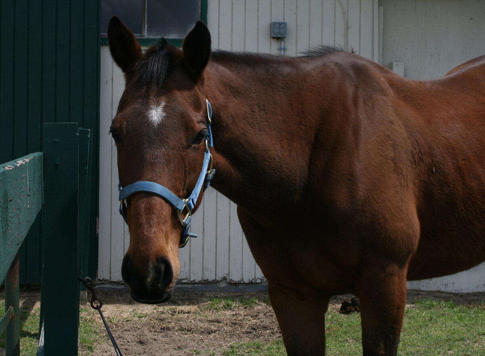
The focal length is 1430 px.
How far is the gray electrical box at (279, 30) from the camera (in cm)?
737.6
